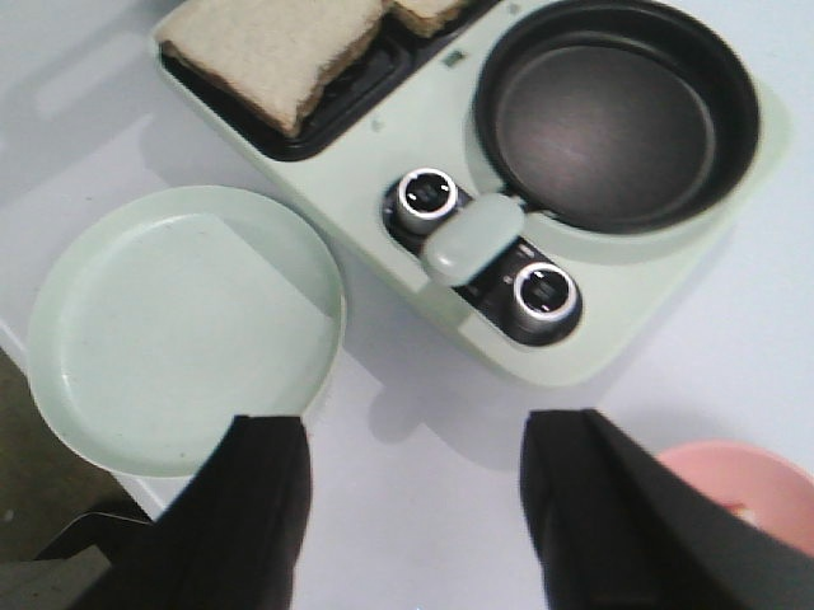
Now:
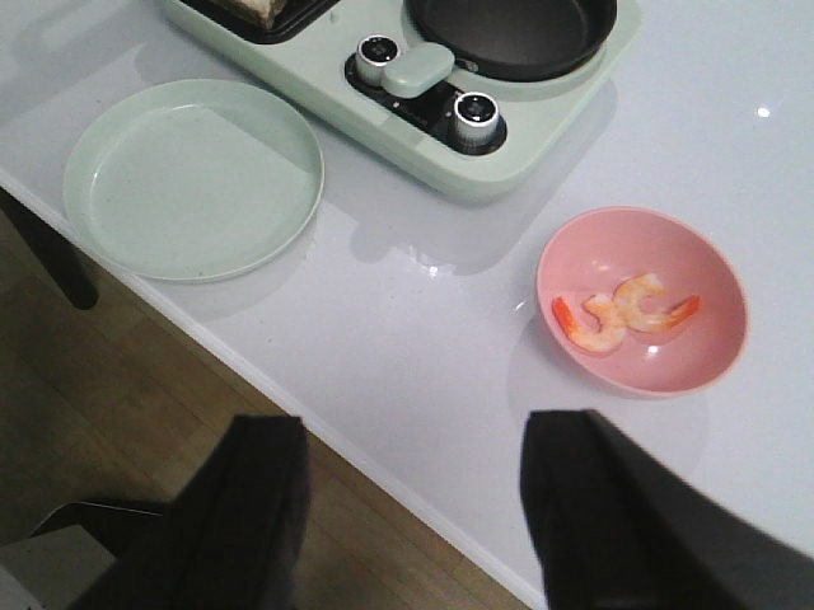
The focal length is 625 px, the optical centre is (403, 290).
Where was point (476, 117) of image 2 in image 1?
[543, 306]
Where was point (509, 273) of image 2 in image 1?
hidden
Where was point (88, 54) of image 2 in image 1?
[85, 127]
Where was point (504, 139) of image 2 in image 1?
[578, 321]
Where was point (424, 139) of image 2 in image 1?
[471, 315]
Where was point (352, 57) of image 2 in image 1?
[394, 192]
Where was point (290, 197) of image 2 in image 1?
[302, 352]
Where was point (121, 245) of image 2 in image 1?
[94, 407]
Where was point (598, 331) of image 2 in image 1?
hidden
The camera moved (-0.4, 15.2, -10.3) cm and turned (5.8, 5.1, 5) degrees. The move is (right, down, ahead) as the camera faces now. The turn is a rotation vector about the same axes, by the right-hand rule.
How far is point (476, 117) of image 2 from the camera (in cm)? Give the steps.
In image 1: (543, 306)
Lens distortion: small
With the camera's turn undone = (543, 306) rotated by (-5.8, -5.1, -5) degrees = (490, 359)
Disparity in y = 359 - 117 = 242 px
Pixels from centre = 359 - 290 = 69 px
Depth = (focal length * move down - pixels from centre * move ahead) / disparity = (625 * 15.2 - 69 * (-10.3)) / 242 = (9500 - (-710.7)) / 242 = 10210.7 / 242 = 42.2 cm
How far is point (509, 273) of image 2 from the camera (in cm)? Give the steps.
In image 1: hidden, so can't triangulate
Depth: about 46.4 cm
